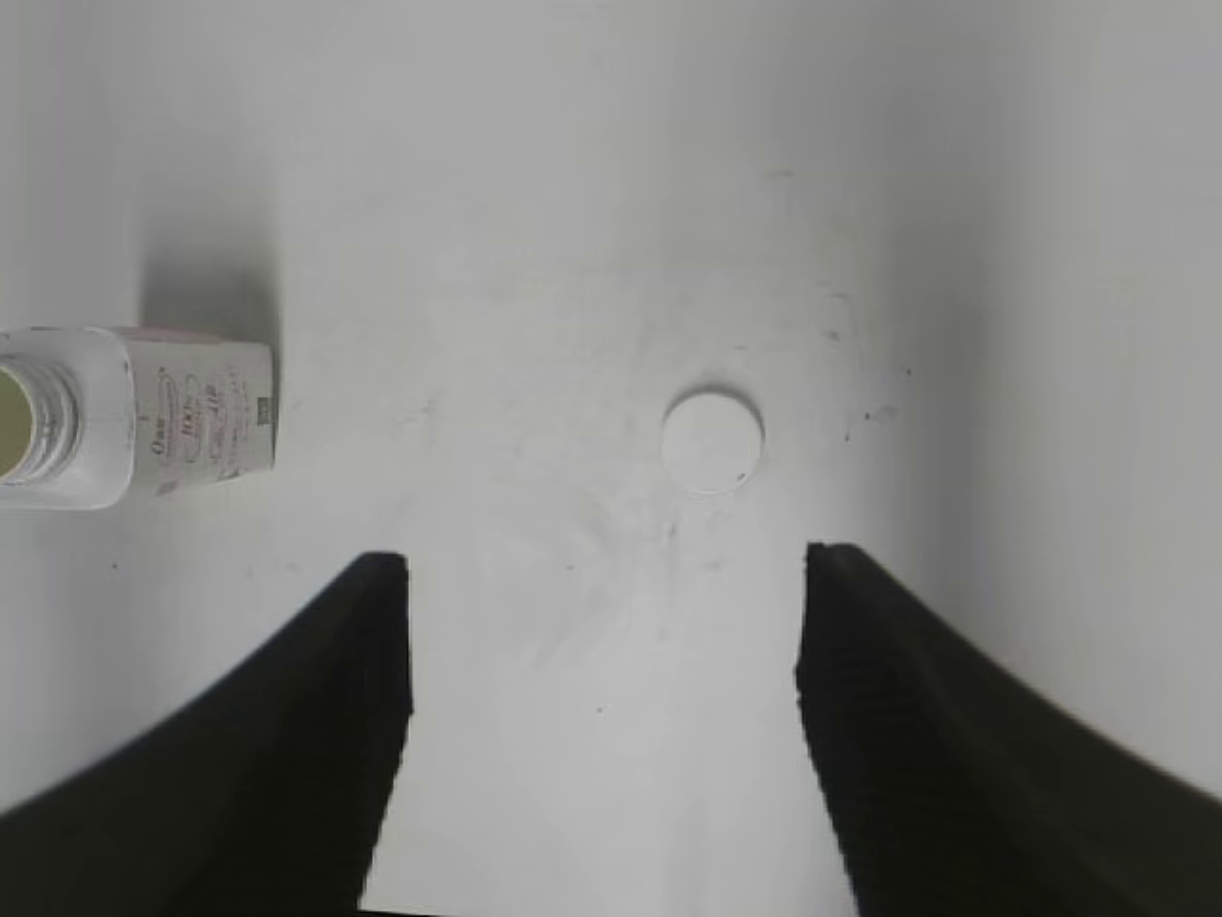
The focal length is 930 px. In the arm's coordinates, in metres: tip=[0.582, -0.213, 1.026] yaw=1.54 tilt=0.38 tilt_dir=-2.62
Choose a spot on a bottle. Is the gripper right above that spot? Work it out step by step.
Bottle: at (111, 411)
Spot straight below the gripper: (724, 428)
Error right in the picture ≈ -0.180 m
Error up in the picture ≈ 0.011 m
Picture right, in the arm's axes = (cos(yaw), sin(yaw)) = (cos(1.54), sin(1.54)) = (0.031, 1.000)
Picture up, in the arm's axes = (-sin(yaw), cos(yaw)) = (-1.000, 0.031)
Move = error right * picture right + error up * picture up = -0.180 * (0.031, 1.000) + 0.011 * (-1.000, 0.031) = (-0.017, -0.180) m
New position = tip + move = (0.582, -0.213) + (-0.017, -0.180) = (0.565, -0.393) m
Distance to move = sqrt((-0.017)^2 + (-0.180)^2) = 0.181 m
Lined up (within 0.02 m)? 0.181 >= 0.02, so no
